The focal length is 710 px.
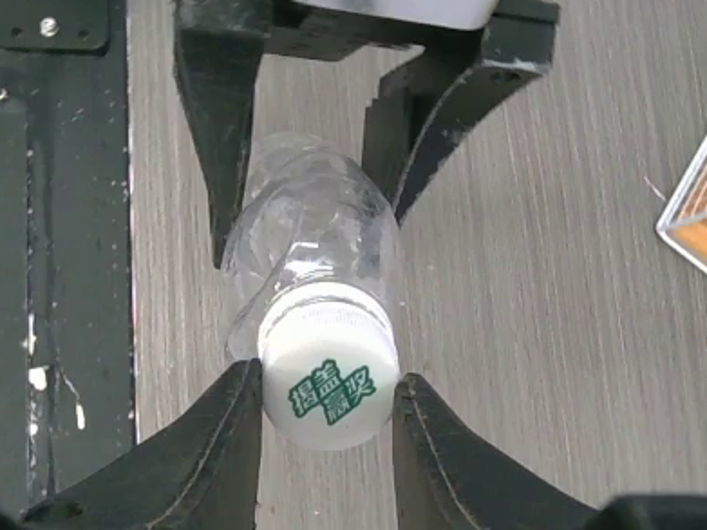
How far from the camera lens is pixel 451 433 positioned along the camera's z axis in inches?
4.38

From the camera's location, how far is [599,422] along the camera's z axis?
19.05 inches

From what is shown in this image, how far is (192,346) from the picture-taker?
0.435 m

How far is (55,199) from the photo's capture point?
0.432m

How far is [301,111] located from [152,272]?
145mm

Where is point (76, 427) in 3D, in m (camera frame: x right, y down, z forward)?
(-0.165, 0.097, 0.412)

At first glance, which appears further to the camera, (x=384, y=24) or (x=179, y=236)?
(x=179, y=236)

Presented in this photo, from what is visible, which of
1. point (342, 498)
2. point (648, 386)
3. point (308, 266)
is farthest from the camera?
point (648, 386)

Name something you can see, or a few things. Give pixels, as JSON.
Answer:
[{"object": "white cap", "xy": [329, 386]}]

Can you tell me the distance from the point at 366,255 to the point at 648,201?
396mm

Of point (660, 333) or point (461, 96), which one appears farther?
point (660, 333)

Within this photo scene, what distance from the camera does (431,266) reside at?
47.7 cm

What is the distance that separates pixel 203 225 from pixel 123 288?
0.063 m

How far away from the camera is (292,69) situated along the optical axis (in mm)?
480

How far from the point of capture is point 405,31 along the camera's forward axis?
20.5 centimetres

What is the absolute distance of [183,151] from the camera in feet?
1.493

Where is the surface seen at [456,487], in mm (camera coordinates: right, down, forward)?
(13, 27, 85)

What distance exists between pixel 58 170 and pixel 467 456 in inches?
15.71
